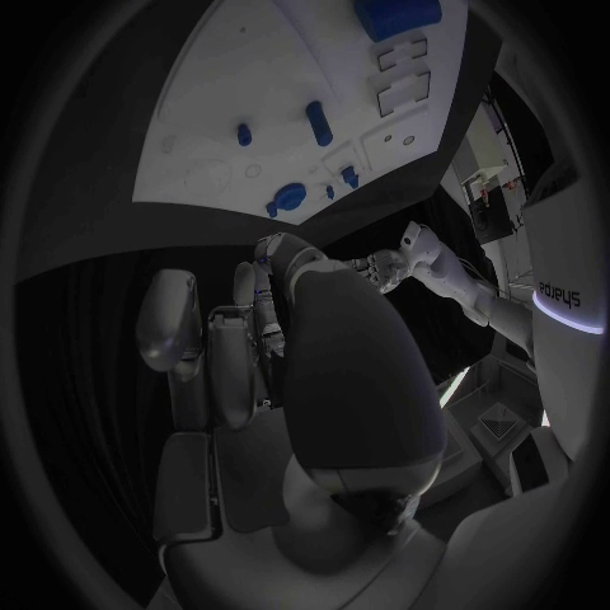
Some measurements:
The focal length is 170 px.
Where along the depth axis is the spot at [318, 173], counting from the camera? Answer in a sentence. That's 26.0 cm.
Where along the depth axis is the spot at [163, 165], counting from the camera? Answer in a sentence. That's 12.5 cm.
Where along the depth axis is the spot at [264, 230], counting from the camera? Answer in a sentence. That's 42.3 cm.
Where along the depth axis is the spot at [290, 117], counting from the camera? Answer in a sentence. That's 13.3 cm.
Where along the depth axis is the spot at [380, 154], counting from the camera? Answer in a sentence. That's 23.8 cm.
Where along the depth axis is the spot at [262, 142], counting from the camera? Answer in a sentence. That's 15.5 cm.
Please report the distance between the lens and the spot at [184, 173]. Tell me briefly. Somewhere near 15.2 cm.
